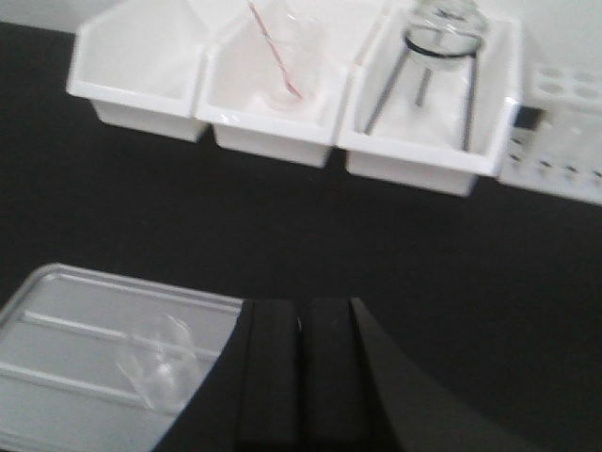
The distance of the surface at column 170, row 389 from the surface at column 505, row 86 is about 40 cm.
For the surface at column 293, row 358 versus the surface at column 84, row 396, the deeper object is the surface at column 84, row 396.
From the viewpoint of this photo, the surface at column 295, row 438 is 7 cm away.
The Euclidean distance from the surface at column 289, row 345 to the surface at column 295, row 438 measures 2 cm.
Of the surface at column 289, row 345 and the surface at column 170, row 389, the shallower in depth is the surface at column 289, row 345.
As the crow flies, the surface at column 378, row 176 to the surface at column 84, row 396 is 34 cm.
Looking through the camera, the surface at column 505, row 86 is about 45 cm away.
